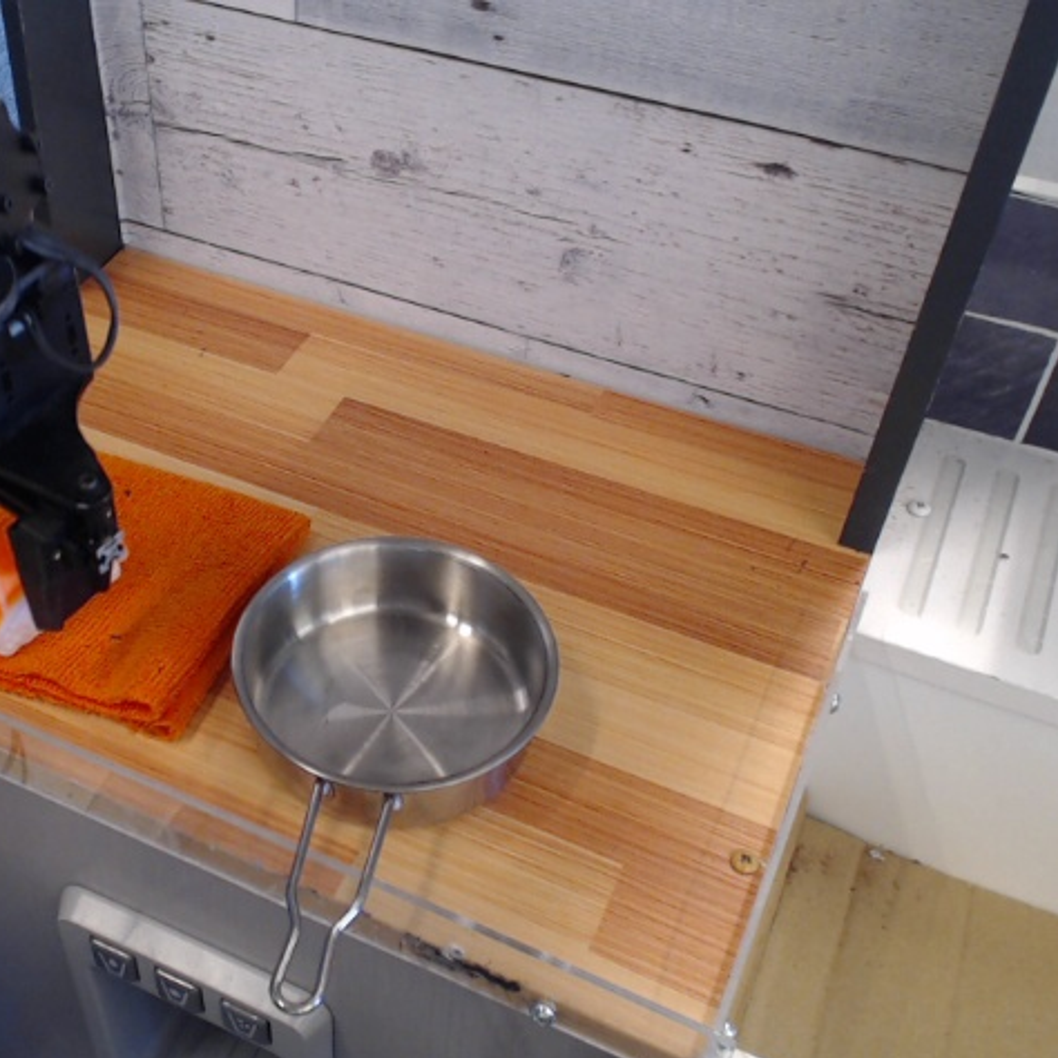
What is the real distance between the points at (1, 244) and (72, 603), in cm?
12.0
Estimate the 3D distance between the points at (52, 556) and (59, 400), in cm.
4.5
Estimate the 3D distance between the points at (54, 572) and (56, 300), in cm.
7.5
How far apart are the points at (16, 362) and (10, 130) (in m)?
0.064
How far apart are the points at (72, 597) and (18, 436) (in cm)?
5.7
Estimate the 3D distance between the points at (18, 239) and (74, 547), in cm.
8.7
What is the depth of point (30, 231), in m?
0.346
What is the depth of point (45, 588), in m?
0.386
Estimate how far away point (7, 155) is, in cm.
32.6
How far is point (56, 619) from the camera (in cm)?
39.9
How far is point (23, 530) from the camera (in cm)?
37.2
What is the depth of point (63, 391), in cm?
38.5
